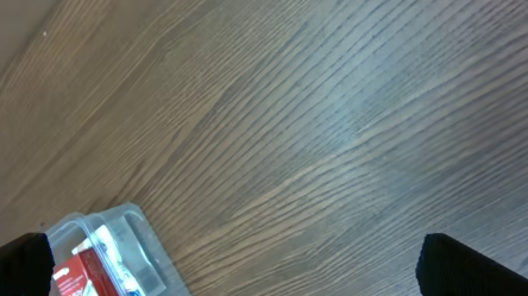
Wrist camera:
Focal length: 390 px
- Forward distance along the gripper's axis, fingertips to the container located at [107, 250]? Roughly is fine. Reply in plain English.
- To be level with the container located at [107, 250], the gripper must still advance 25 centimetres.
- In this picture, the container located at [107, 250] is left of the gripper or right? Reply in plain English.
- For alignment with the container located at [107, 250], the direction of travel is left.
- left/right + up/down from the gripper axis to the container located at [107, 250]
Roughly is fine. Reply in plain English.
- In the gripper's frame, pointing the fingers straight at the container located at [107, 250] calls for a shift of 14 centimetres to the left and 24 centimetres down.
